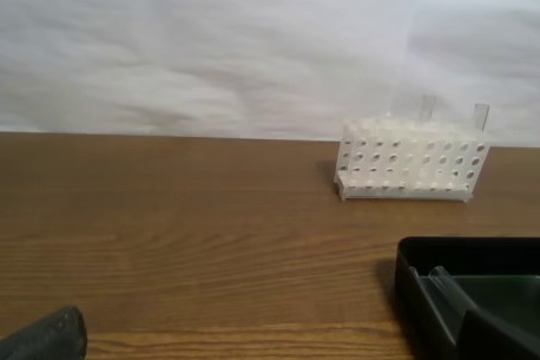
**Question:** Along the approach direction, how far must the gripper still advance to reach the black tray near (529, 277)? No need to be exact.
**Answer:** Roughly 24 cm.

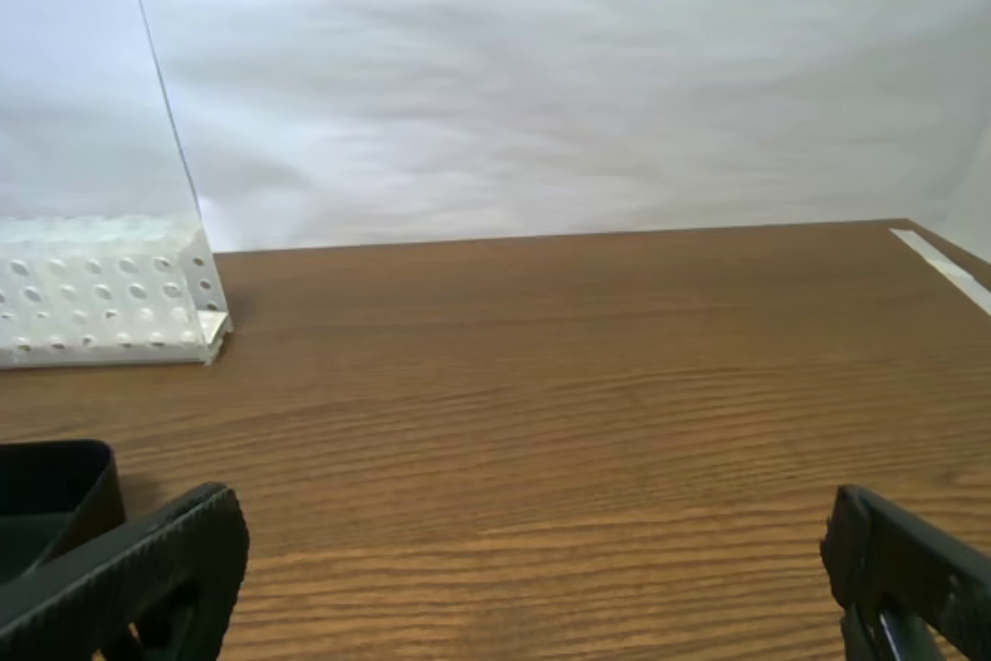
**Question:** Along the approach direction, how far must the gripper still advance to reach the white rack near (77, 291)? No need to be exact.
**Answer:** Roughly 27 cm.

